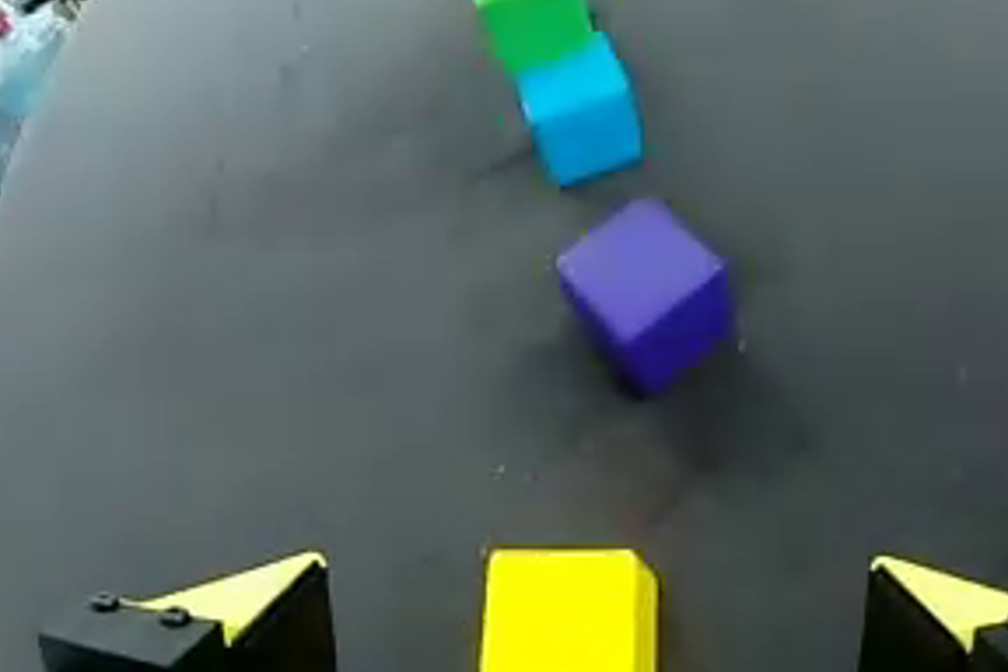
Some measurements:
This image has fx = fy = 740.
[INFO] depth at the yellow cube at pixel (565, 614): 13.4 centimetres
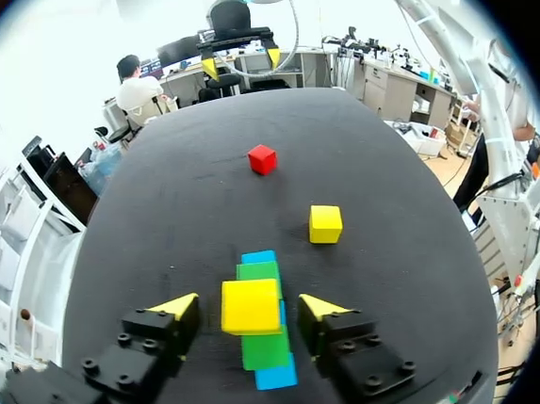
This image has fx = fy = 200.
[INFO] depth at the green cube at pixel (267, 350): 10.9 centimetres
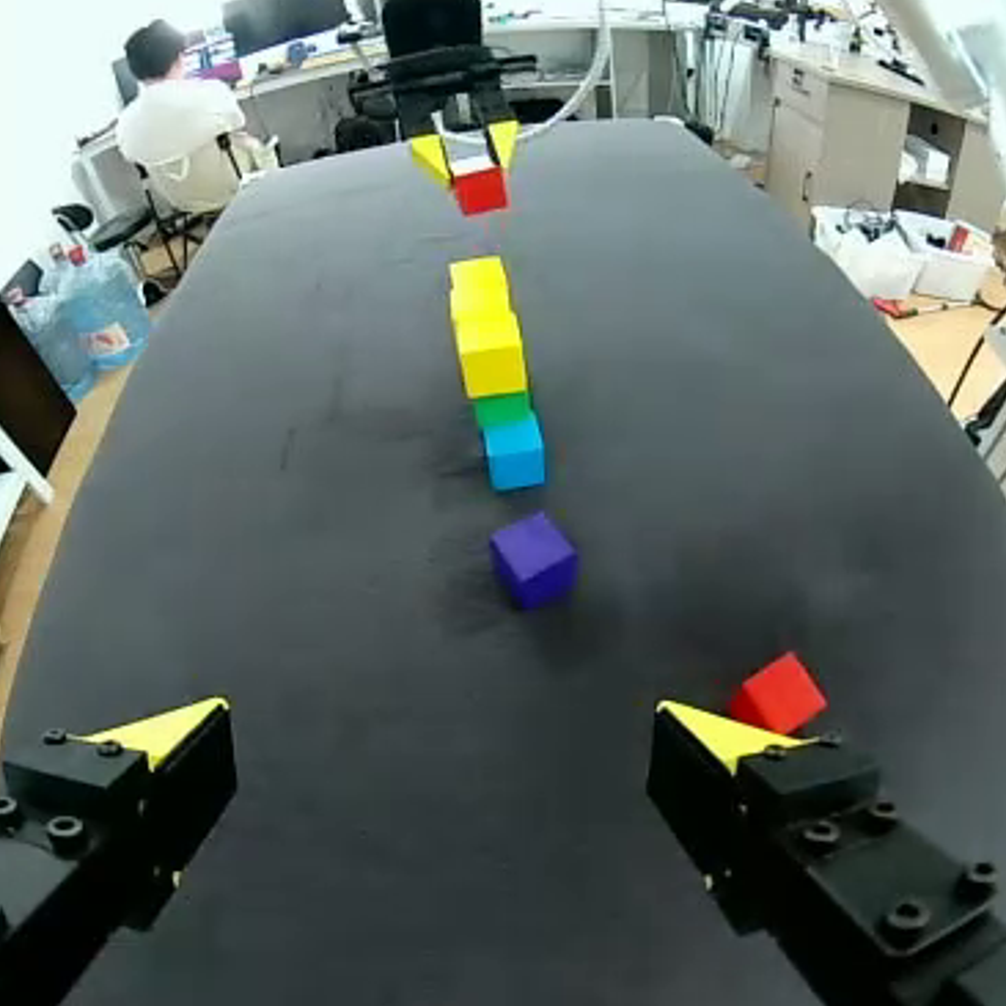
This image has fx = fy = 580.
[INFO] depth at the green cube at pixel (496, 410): 31.0 centimetres
